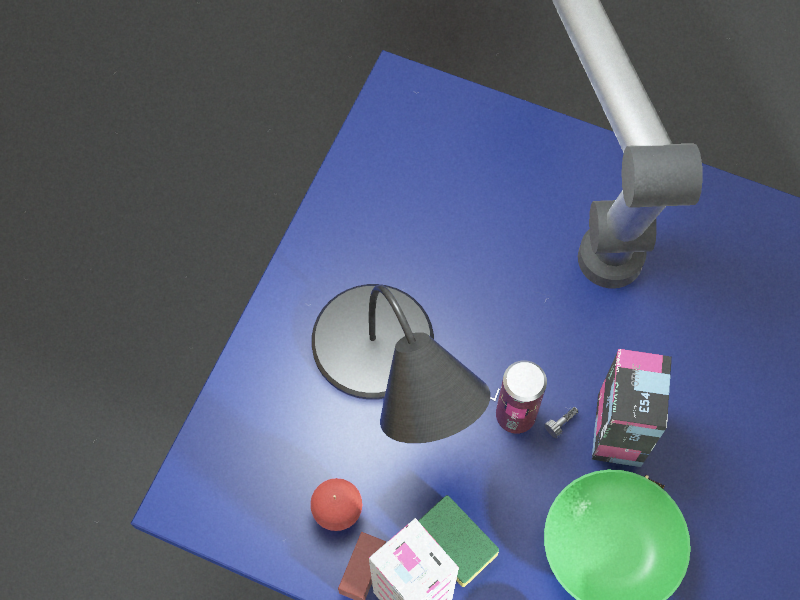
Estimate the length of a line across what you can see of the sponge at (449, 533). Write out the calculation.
True size ≈ 9.6 cm
Edges: (428, 511), (482, 569)
Size in pixels = √((482 - 428)² + (569 - 511)²) = 79 px
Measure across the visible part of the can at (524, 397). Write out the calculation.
True size ≈ 4.9 cm
Edges: (500, 392), (540, 401)
Size in pixels = √((540 - 500)² + (401 - 392)²) = 41 px
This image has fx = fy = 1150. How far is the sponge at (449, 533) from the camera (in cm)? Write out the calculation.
Distance from the camera = focal length · true size / size in pixels = 1150 · 9.6 / 79 = 139.7 cm
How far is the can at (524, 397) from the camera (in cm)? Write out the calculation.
Distance from the camera = focal length · true size / size in pixels = 1150 · 4.9 / 41 = 137.4 cm
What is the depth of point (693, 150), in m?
1.271
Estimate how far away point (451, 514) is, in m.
1.432
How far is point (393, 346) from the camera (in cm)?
153.6
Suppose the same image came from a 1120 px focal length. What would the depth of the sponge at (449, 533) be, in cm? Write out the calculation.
Distance from the camera = focal length · true size / size in pixels = 1120 · 9.6 / 79 = 136.1 cm
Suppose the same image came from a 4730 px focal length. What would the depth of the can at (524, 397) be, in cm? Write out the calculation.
Distance from the camera = focal length · true size / size in pixels = 4730 · 4.9 / 41 = 565.3 cm
